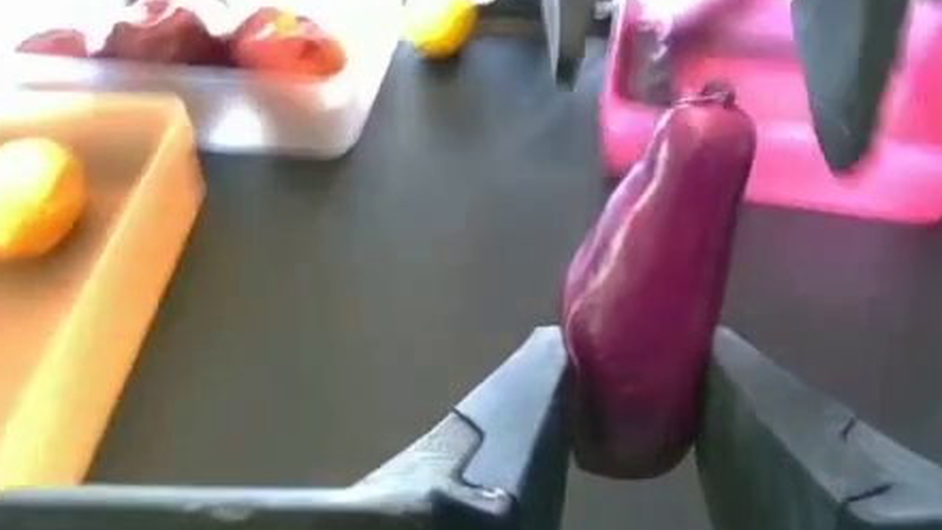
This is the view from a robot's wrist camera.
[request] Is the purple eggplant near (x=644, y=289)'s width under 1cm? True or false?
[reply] False.
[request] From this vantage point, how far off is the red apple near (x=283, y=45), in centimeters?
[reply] 44.3cm.
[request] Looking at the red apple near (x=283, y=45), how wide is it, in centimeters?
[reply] 4.0cm.
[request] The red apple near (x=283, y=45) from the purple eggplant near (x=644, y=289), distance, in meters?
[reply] 0.419m.
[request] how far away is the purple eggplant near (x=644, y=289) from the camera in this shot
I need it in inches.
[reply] 3.7in.
